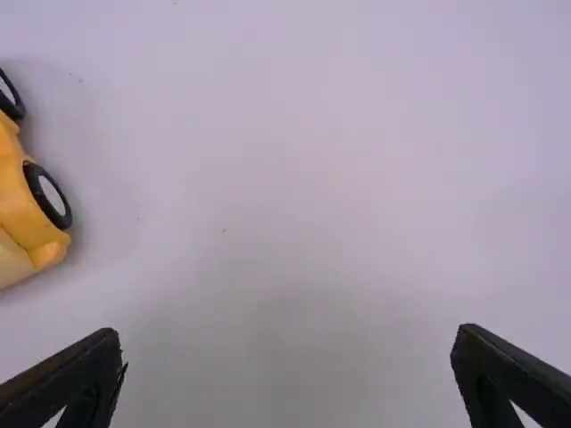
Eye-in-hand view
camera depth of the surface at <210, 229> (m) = 0.156
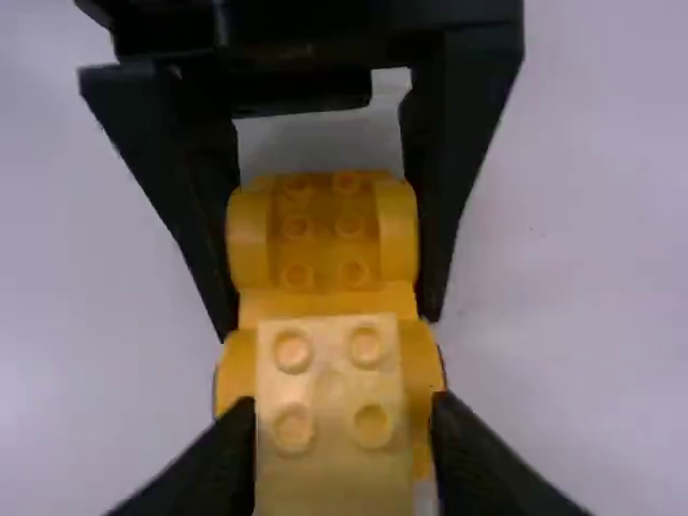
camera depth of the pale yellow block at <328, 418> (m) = 0.088
